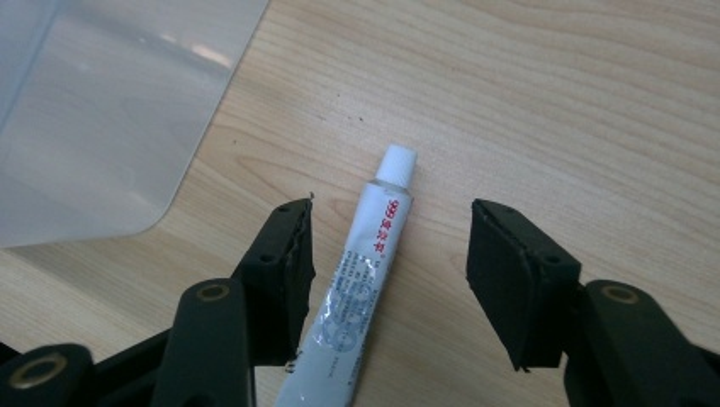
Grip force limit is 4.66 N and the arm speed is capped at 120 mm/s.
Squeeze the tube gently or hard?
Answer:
Gently
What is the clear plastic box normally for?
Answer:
It is normally used for holding or storing things.
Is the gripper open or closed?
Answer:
The gripper is open.
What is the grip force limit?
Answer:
4.66 N
Estimate how far from the lens the small white tube near x=357, y=289 is. No need to be exact. Don't use digits.
Answer:
six inches
